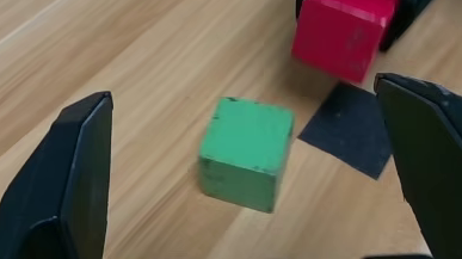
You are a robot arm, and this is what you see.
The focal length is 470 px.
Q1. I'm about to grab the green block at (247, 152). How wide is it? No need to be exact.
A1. 4 cm

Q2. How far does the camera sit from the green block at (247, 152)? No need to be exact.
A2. 23 cm

